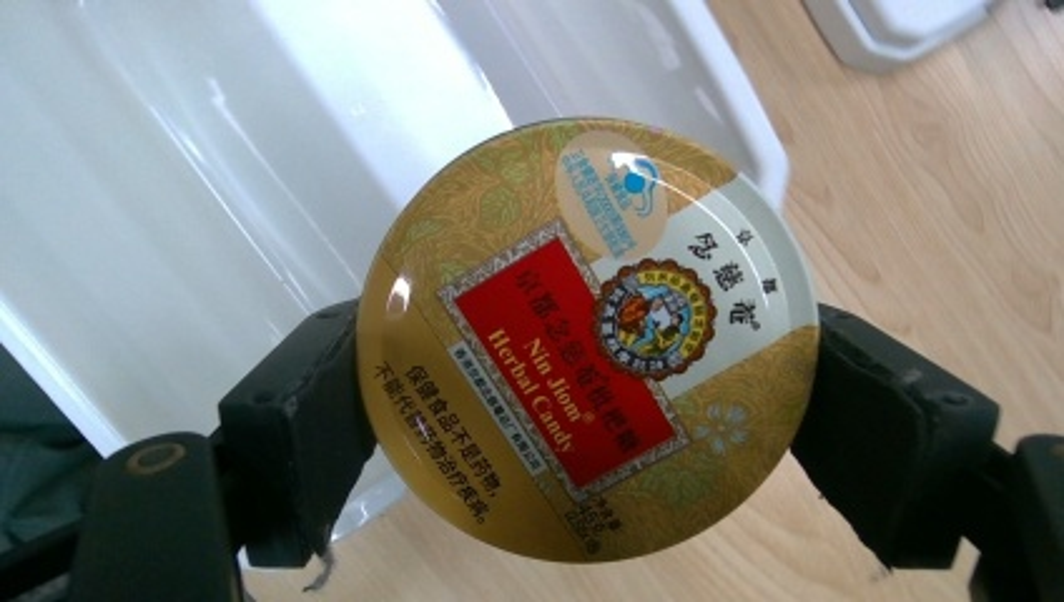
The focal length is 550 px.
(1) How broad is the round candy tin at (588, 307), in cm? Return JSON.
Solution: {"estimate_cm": 6.4}
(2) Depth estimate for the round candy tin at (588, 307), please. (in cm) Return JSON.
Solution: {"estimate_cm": 7.3}
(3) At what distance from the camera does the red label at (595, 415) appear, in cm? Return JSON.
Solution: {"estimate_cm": 7.6}
